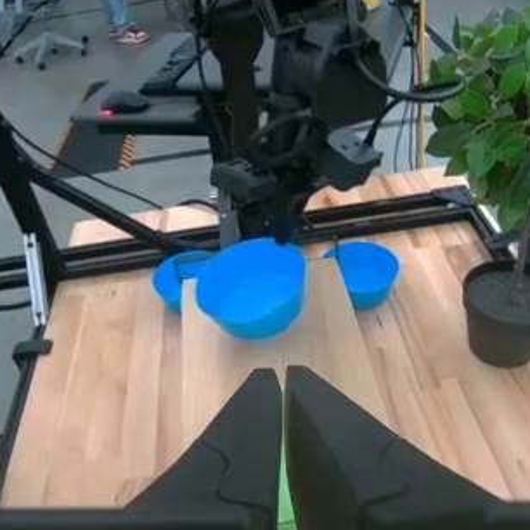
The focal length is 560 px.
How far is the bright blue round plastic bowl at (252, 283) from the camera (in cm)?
63.9
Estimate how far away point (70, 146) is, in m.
3.291
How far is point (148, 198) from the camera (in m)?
2.745
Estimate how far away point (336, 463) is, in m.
0.070
